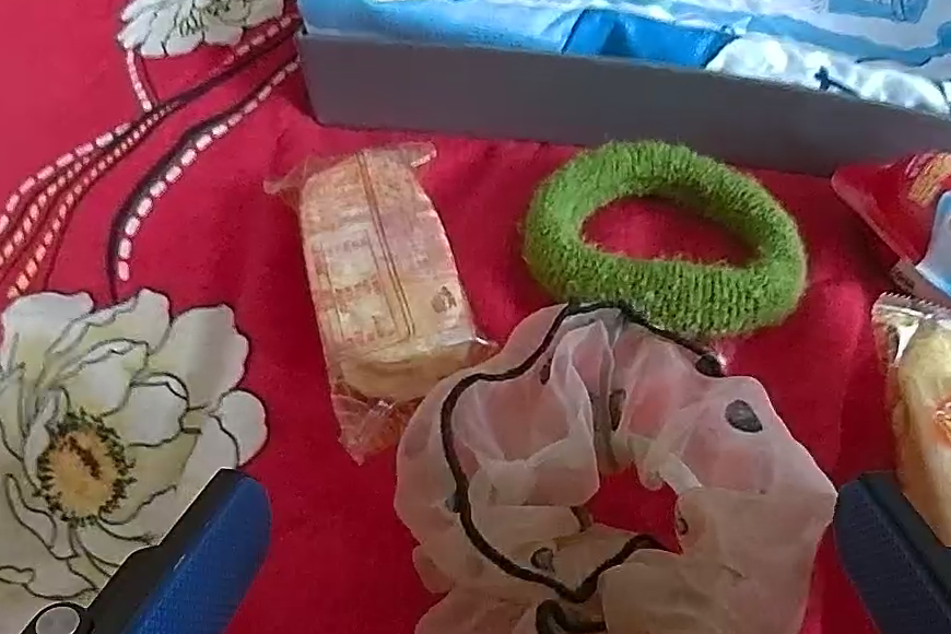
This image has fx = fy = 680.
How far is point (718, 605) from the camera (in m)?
0.104
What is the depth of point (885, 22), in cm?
31.3
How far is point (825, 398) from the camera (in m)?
0.176
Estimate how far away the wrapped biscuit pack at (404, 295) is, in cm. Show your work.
Physical span ≈ 3.8 cm
Edge pixels: (315, 317), (460, 282)
Span in pixels = √((460 - 315)² + (317 - 282)²) = 149 px
Depth = focal length × physical span / span in pixels = 680 × 3.8 / 149 = 17.3 cm
